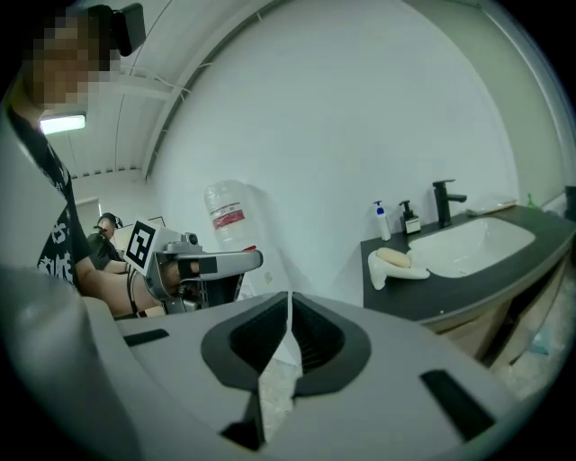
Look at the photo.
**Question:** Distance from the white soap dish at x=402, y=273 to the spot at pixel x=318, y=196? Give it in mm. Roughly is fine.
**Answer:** ~497 mm.

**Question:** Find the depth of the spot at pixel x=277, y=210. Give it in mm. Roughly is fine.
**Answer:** ~765 mm.

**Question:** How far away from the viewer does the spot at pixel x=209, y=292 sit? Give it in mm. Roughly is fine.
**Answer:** ~159 mm.

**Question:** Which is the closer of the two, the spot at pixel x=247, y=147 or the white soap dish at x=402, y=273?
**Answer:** The white soap dish at x=402, y=273.

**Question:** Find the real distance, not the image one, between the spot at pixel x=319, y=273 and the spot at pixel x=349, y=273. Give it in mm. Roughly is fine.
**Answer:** ~172 mm.

